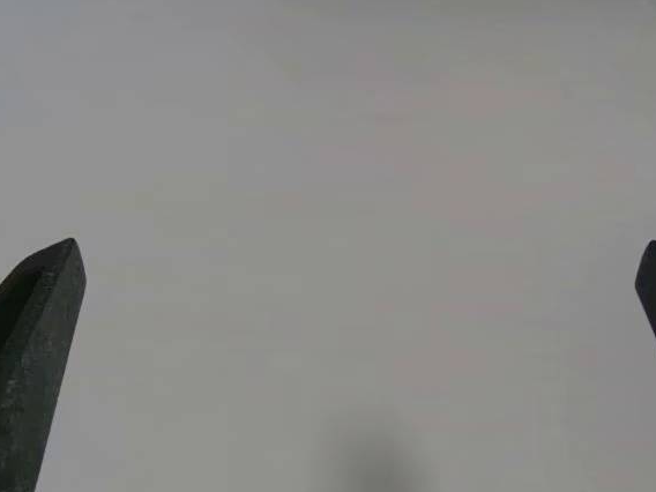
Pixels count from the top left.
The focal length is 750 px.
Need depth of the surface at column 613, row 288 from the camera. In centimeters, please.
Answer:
The depth is 24.5cm.
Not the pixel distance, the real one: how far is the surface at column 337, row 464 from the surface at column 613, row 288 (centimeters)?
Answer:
Around 11.1cm.
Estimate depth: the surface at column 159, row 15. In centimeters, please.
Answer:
39.0cm, roughly.
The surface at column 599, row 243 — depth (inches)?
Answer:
About 10.3in.
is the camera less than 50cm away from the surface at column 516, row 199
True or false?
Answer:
true
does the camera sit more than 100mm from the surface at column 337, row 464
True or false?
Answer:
true
